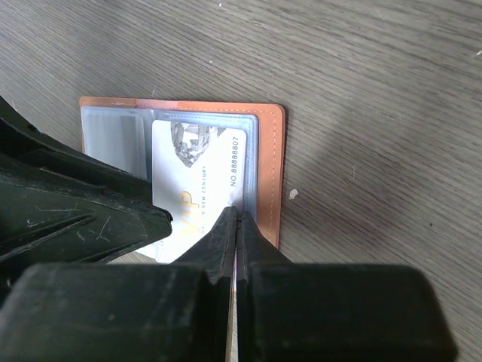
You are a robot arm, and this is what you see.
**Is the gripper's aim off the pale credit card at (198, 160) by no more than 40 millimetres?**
Yep.

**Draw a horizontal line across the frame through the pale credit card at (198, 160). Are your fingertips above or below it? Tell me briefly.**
The fingertips appear below the pale credit card at (198, 160) in the frame.

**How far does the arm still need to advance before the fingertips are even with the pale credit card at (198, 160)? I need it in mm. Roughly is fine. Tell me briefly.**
I'd say 21 millimetres.

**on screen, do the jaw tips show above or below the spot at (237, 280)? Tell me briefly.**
In the photo, the jaw tips are above the spot at (237, 280).

